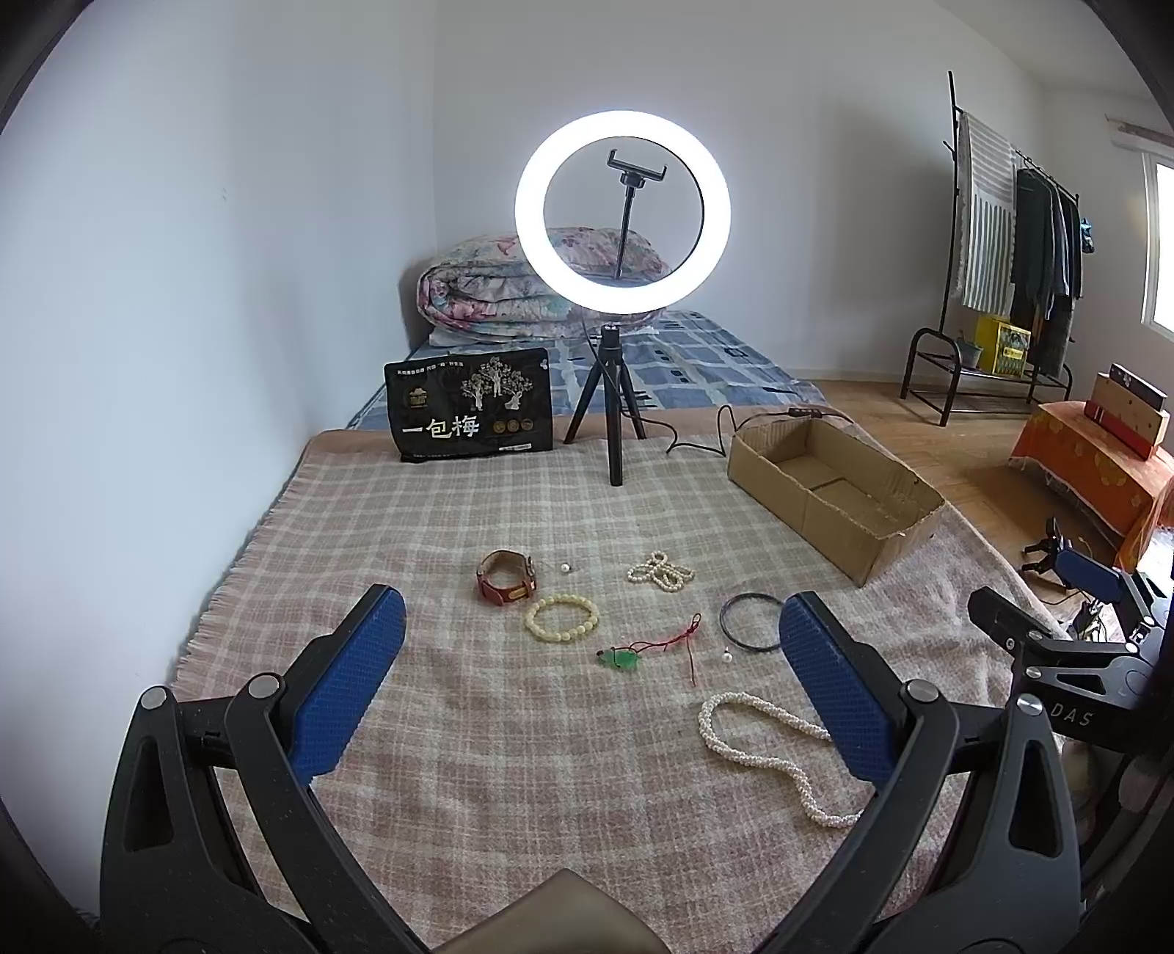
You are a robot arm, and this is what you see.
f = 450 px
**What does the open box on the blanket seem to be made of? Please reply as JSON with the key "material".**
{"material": "cardboard"}

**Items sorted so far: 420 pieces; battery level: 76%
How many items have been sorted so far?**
420 pieces

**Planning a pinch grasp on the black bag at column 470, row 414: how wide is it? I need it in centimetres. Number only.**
14

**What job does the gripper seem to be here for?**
Probably picking up and tidying jewellery

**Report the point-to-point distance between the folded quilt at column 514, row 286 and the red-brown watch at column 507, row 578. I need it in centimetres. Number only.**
100

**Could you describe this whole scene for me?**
A gripper with blue-padded jaws reaches over a checked blanket scattered with jewellery, including bracelets, pearl-like strands and a watch. Behind them are a lit ring light on a tripod, a black printed bag and an open box. Further back there is a bed with folded bedding, and clothes hang on a rack to the right.

